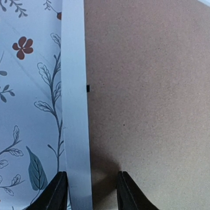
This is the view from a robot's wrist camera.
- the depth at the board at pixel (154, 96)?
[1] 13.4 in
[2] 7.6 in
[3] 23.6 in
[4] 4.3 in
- 4
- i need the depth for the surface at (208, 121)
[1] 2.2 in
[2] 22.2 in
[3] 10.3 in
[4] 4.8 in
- 4
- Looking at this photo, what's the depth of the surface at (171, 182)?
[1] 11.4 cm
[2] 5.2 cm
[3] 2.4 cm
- 1
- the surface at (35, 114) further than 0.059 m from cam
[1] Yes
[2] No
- 1
